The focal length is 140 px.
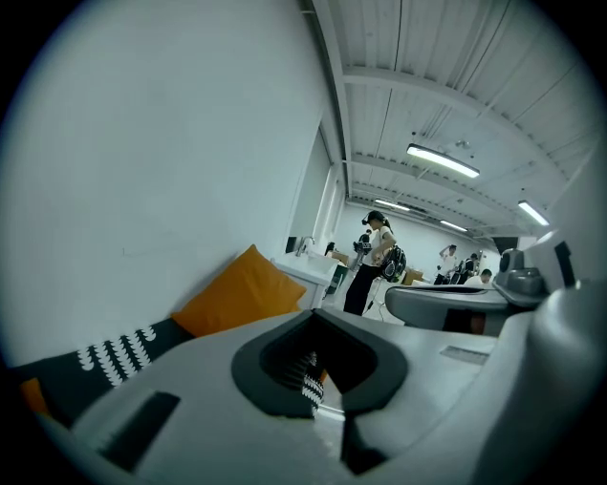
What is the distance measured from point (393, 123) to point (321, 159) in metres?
1.18

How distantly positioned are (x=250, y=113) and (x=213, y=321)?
2.991ft

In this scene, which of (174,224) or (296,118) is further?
(296,118)

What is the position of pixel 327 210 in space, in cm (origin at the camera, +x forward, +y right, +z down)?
(286.8, 48.5, -65.4)

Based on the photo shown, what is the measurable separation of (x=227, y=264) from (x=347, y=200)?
13.914ft

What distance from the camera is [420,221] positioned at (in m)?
3.67

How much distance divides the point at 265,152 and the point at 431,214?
497.2 centimetres

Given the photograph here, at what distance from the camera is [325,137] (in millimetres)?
1872

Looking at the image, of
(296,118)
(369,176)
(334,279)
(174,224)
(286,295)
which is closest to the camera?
(174,224)

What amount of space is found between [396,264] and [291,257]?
4.189 feet

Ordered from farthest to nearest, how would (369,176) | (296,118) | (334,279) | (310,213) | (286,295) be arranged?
(369,176)
(310,213)
(334,279)
(296,118)
(286,295)

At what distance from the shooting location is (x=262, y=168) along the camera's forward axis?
0.75 metres

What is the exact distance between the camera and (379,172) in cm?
288.6

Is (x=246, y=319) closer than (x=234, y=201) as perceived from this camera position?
Yes

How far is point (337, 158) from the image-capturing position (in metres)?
2.43

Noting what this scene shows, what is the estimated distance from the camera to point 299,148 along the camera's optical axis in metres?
1.05

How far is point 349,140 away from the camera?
193.7 centimetres

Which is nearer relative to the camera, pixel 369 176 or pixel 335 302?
pixel 335 302

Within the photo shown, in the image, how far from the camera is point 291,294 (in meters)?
0.68

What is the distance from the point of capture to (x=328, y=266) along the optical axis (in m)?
1.59

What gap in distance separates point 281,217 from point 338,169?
7.507 ft

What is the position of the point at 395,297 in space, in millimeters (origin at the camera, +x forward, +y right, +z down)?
(109, 80, 48)

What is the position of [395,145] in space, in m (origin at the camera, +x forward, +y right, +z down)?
(1.851, 1.497, -1.601)
